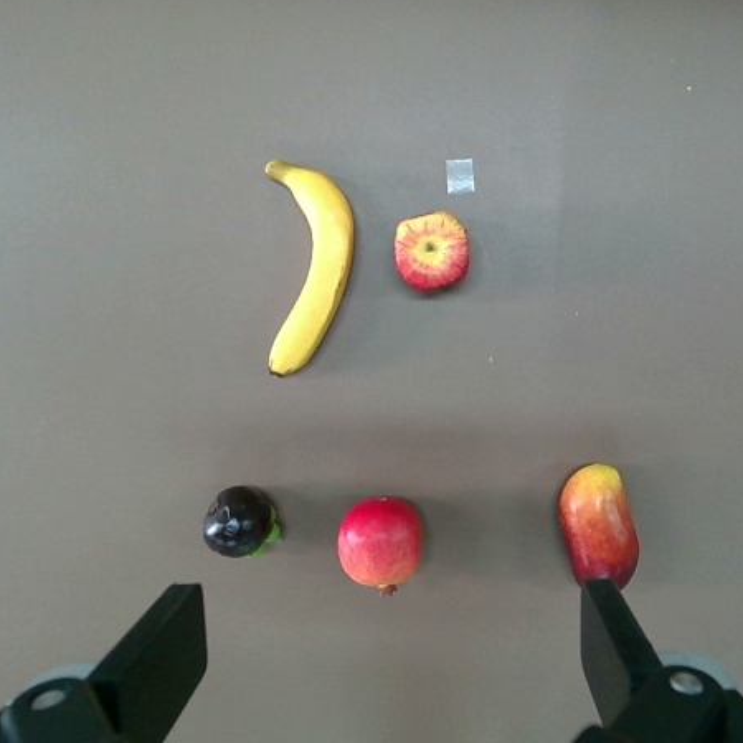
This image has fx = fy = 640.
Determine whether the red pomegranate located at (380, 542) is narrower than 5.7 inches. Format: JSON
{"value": true}

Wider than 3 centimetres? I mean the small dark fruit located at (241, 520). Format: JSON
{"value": true}

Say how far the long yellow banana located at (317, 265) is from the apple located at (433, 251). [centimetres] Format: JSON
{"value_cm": 10.1}

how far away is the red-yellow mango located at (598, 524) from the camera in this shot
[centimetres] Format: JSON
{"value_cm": 55.4}

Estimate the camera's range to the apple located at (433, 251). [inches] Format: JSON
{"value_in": 21.3}

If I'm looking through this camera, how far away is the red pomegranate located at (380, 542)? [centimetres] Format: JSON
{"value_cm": 54.4}

